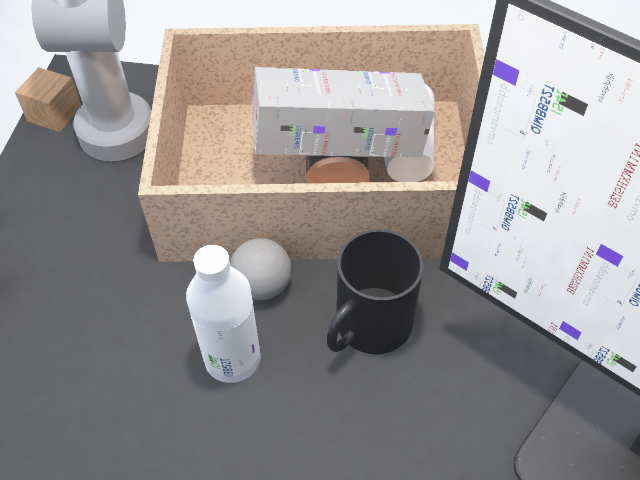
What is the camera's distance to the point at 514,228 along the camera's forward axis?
2.017 ft

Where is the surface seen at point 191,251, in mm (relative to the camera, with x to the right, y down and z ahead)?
(-144, 13, 860)

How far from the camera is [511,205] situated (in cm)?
59.9

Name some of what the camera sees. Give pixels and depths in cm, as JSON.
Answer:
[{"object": "mug", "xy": [376, 276], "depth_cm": 82.9}, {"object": "box", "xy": [340, 113], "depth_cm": 79.6}]

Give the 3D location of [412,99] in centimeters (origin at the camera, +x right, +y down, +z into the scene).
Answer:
(9.8, -15.0, 81.8)

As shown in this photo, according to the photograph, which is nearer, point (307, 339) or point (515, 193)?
point (515, 193)

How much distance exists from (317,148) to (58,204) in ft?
1.09

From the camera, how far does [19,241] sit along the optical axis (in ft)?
2.93

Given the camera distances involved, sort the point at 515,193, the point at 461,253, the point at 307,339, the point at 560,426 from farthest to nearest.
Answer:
1. the point at 307,339
2. the point at 560,426
3. the point at 461,253
4. the point at 515,193

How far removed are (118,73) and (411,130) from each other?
1.147ft

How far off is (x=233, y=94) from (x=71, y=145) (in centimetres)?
21.7

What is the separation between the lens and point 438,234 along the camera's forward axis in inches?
33.09

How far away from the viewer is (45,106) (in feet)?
3.16

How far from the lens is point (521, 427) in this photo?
0.76 meters

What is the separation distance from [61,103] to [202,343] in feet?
1.40

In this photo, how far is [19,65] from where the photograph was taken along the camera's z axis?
2211 mm

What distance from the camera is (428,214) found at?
0.81 m

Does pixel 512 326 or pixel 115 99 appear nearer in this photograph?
pixel 512 326
